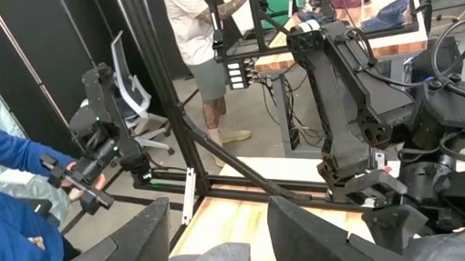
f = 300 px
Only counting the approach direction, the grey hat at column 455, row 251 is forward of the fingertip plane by 0.154 m.
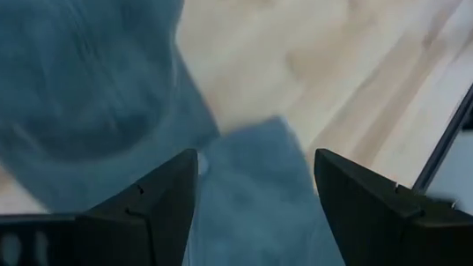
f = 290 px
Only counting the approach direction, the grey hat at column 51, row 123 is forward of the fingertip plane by 0.069 m.
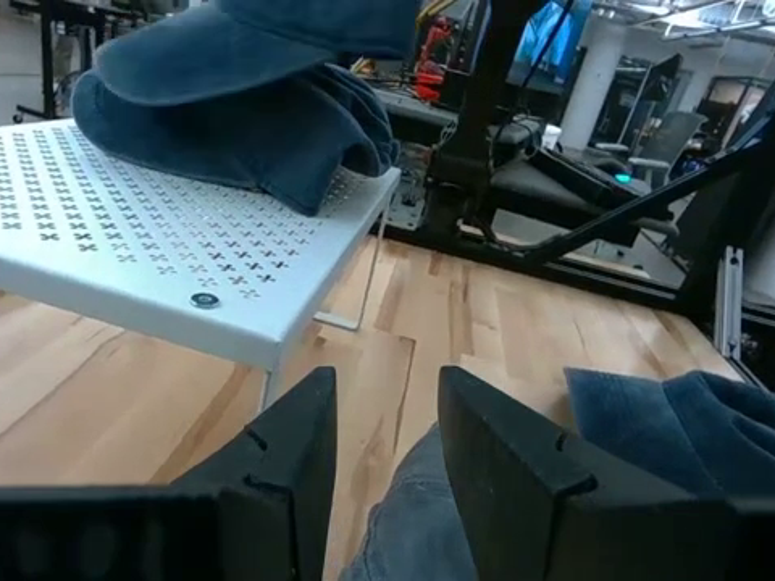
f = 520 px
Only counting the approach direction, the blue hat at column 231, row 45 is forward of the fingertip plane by 0.229 m.
